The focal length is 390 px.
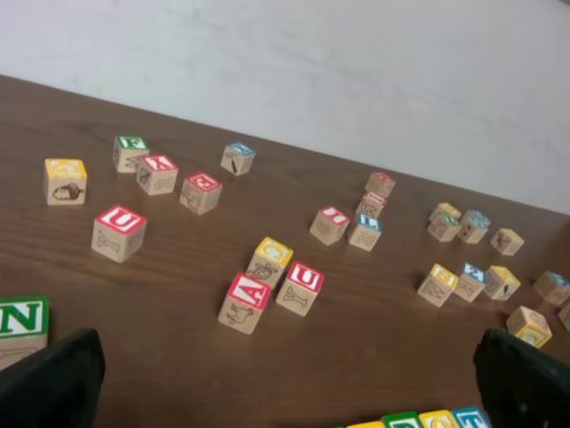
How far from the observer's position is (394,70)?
628 mm

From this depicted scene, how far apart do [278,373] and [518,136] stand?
0.729 m

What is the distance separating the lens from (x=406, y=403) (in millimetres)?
304

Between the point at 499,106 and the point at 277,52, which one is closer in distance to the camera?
the point at 277,52

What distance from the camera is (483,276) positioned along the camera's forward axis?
455 mm

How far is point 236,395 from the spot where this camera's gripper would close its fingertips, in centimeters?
18.9

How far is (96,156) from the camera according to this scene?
0.428 meters

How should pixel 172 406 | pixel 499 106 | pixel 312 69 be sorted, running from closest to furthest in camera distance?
pixel 172 406 → pixel 312 69 → pixel 499 106

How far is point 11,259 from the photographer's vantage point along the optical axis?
11.08 inches

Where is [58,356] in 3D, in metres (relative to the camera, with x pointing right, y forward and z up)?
(-0.046, 0.079, -0.029)

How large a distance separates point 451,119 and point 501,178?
8.70 inches

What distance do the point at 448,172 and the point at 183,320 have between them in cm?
65.6

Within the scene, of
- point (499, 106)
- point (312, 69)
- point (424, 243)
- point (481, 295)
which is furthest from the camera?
point (499, 106)

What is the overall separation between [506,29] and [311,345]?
62.4cm

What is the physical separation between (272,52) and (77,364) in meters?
0.553

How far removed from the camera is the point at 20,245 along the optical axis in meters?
0.295

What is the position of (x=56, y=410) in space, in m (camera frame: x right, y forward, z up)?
(-0.048, 0.080, -0.041)

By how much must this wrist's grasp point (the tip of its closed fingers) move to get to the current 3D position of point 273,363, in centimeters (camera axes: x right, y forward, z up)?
(-0.8, 19.6, -7.9)

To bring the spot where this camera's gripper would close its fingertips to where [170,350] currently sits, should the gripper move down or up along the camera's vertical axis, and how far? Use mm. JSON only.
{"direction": "down", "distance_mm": 61}

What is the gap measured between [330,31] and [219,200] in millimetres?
317

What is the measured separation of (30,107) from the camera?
1.520ft

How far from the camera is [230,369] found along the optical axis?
0.274 metres

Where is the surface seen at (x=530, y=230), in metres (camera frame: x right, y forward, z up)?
(0.483, 0.753, -0.032)

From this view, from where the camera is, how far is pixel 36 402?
7.2cm

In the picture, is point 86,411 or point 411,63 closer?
point 86,411

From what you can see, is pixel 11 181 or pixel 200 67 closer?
pixel 11 181

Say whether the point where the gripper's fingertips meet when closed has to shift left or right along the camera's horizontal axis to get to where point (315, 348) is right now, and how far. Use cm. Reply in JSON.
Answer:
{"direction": "right", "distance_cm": 2.5}
